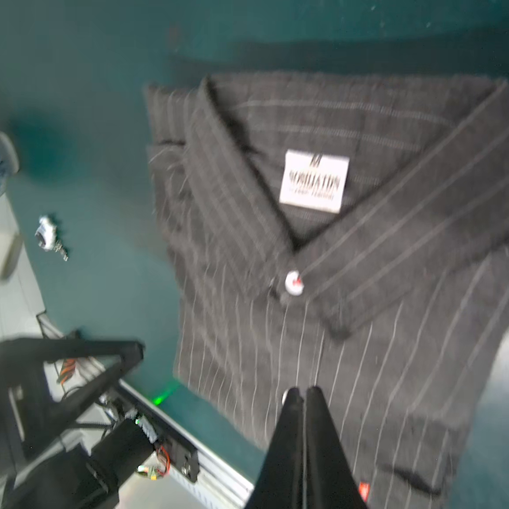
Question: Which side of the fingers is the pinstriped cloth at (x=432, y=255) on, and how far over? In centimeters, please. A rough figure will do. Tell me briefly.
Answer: Best guess: 6 cm right.

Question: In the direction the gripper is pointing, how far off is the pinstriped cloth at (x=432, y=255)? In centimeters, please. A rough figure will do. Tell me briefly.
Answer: About 5 cm, forward only.

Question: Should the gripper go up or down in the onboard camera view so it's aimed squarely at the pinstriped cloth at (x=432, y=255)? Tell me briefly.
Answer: Up.

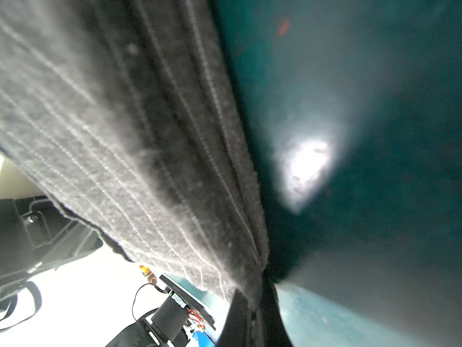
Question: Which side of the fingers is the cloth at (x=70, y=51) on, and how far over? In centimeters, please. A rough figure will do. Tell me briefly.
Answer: Best guess: 4 cm left.

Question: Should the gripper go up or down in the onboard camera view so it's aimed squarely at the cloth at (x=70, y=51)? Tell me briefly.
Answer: Up.

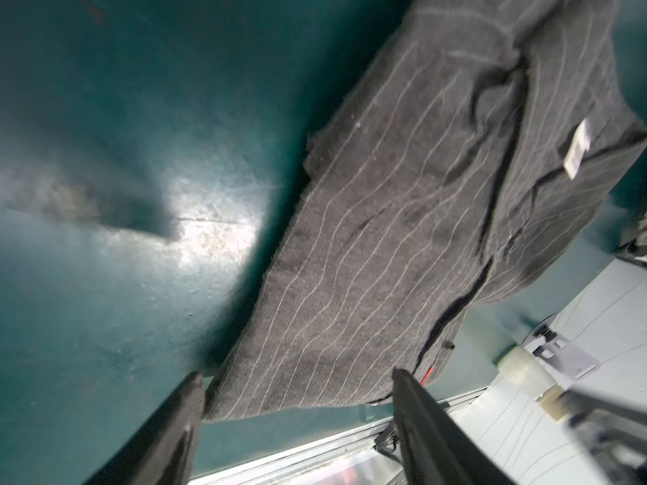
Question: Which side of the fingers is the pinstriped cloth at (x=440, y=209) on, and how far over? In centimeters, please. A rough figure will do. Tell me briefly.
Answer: Best guess: 7 cm right.

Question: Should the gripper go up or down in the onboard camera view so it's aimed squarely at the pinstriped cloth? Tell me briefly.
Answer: Up.

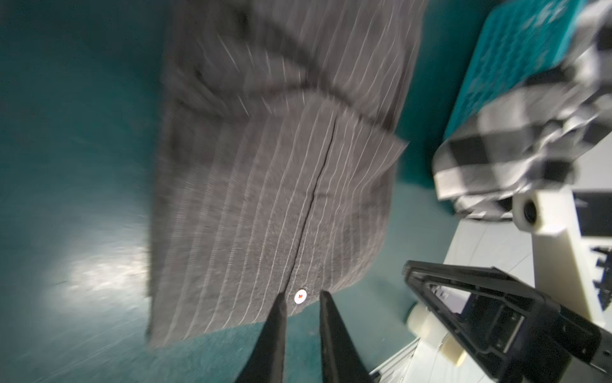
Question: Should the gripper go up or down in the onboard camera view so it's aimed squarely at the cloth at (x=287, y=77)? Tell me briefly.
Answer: Up.

